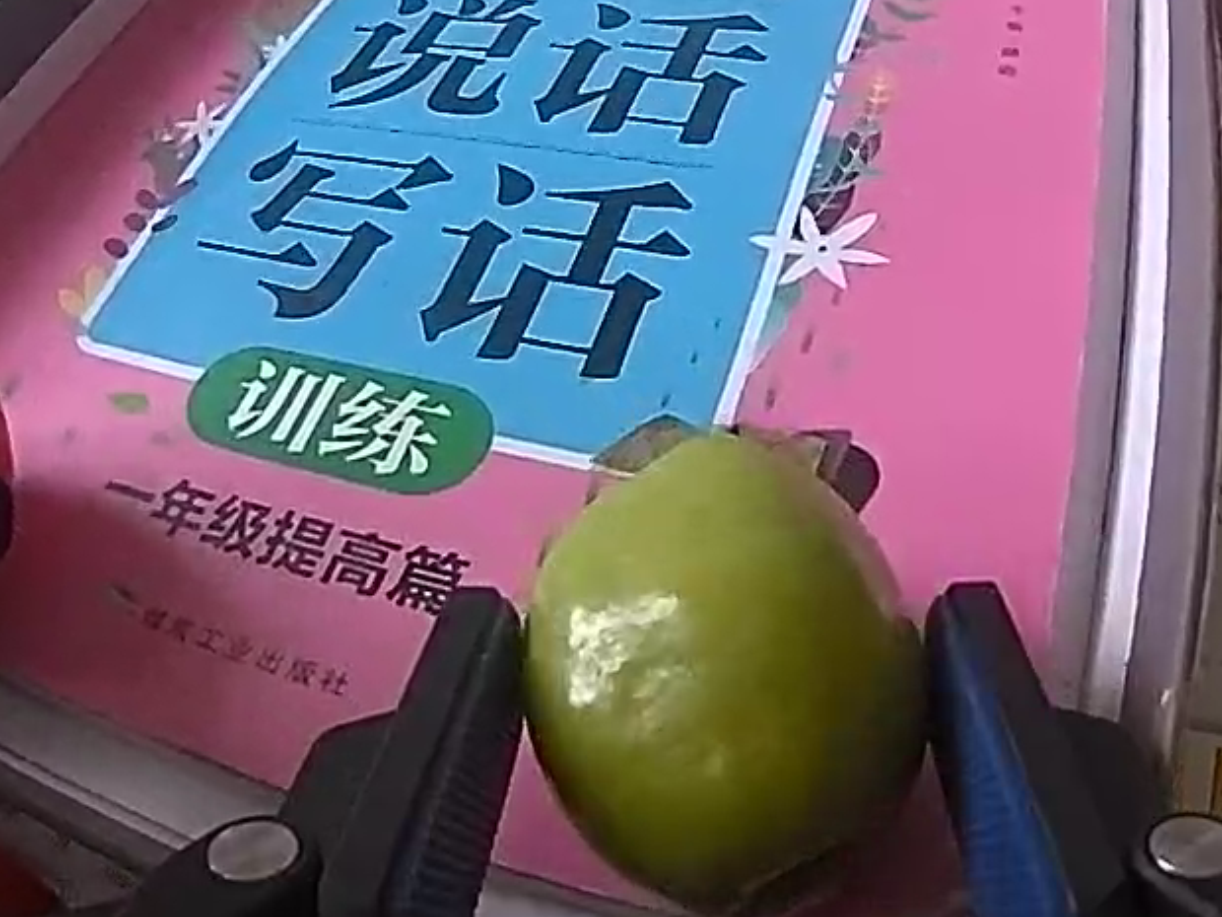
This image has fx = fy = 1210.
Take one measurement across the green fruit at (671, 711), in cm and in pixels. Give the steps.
Physical size ≈ 3.4 cm
Opposite edges: (553, 786), (889, 575)
Apparent size = √((889 - 553)² + (786 - 575)²) = 397 px
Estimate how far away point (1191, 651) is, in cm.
10.8
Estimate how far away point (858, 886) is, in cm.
11.6
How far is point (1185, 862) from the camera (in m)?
0.072
